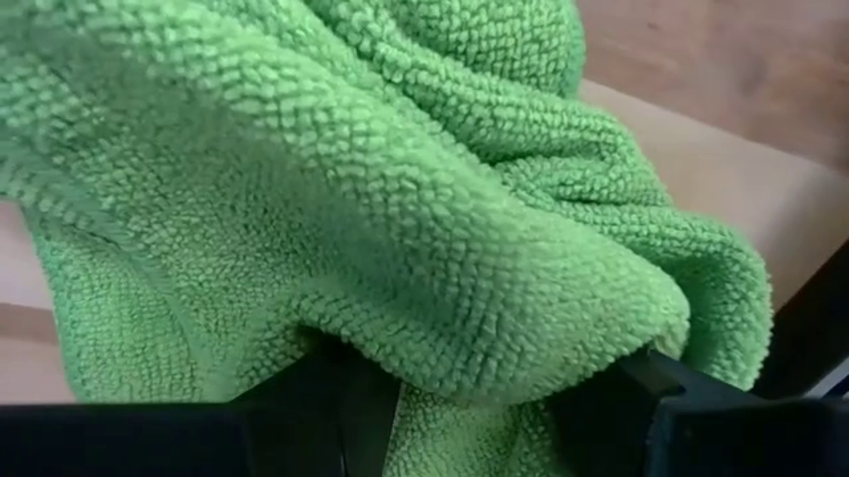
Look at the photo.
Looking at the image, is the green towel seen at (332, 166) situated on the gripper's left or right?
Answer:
For the green towel, it's left.
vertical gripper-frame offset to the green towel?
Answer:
4.3 cm up in the wrist view.
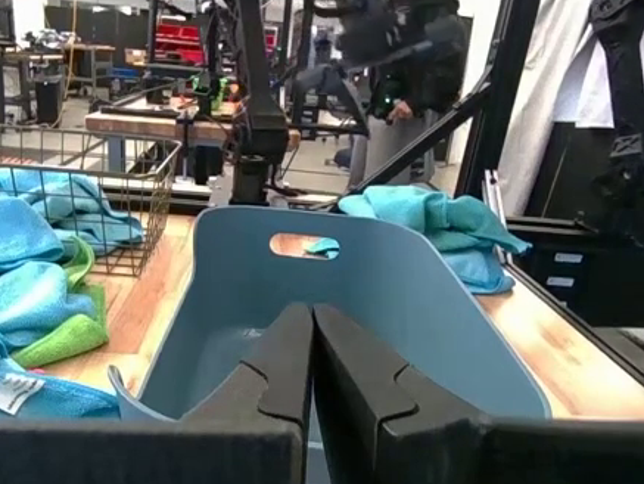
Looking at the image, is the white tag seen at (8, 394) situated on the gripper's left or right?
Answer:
For the white tag seen at (8, 394), it's left.
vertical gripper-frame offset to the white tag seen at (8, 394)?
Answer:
12.0 cm down in the wrist view.
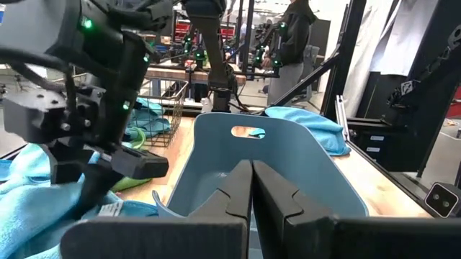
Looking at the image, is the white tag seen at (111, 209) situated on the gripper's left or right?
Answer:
For the white tag seen at (111, 209), it's left.
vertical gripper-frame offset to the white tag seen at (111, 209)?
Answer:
12.4 cm down in the wrist view.
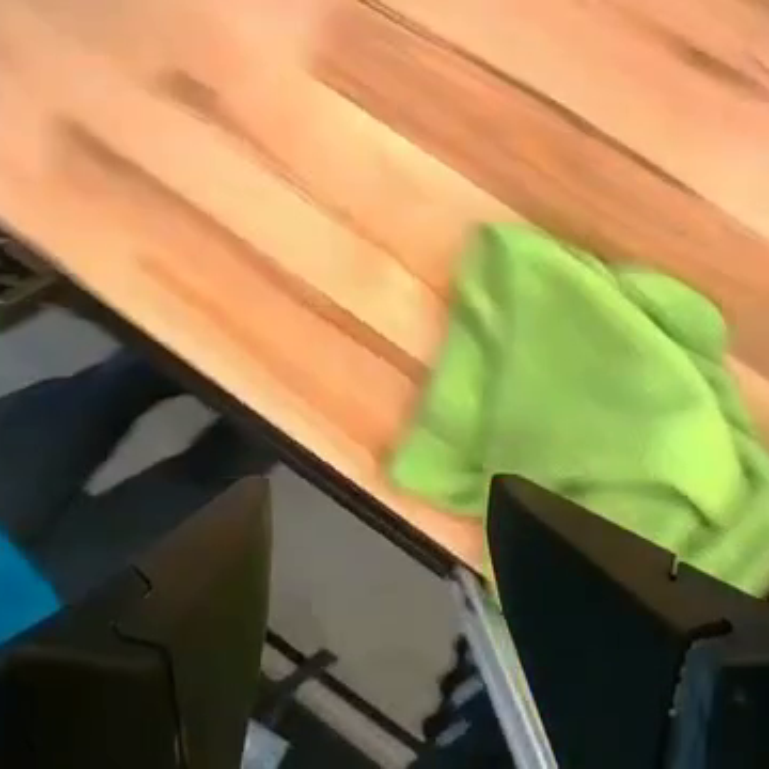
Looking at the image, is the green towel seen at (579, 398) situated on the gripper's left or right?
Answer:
For the green towel, it's right.
